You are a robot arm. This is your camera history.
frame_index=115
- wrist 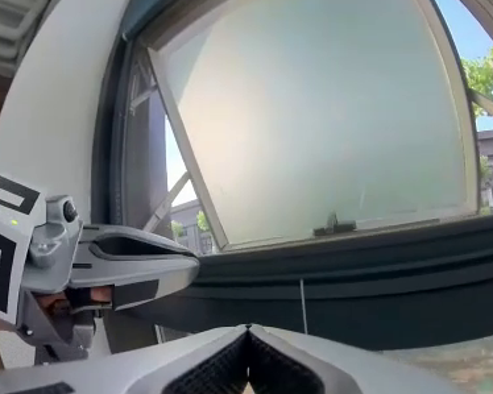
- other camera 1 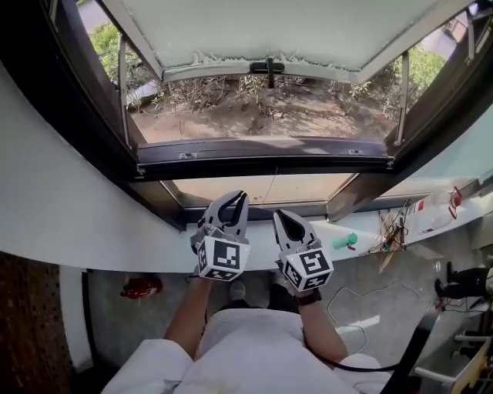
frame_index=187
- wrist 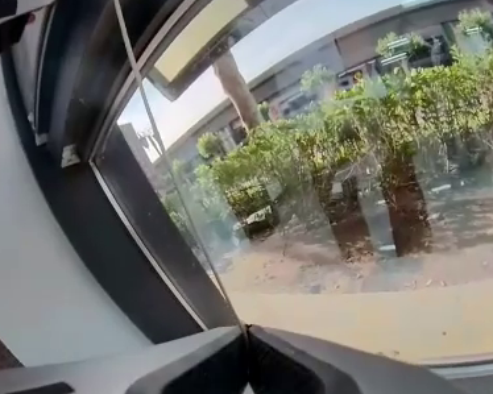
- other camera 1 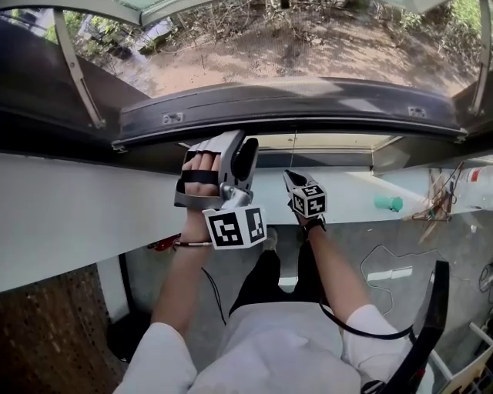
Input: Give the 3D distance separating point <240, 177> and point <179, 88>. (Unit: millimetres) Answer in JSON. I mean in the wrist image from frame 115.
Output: {"value_mm": 364}
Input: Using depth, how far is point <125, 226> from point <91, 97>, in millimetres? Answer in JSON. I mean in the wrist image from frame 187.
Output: {"value_mm": 285}
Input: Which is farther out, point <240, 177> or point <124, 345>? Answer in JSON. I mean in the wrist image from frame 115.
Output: {"value": "point <240, 177>"}
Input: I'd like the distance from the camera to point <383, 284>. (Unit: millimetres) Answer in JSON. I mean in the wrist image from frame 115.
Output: {"value_mm": 156}
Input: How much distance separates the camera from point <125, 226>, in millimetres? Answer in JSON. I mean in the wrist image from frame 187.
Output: {"value_mm": 418}
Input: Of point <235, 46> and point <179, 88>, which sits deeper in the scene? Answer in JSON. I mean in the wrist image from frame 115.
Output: {"value": "point <179, 88>"}
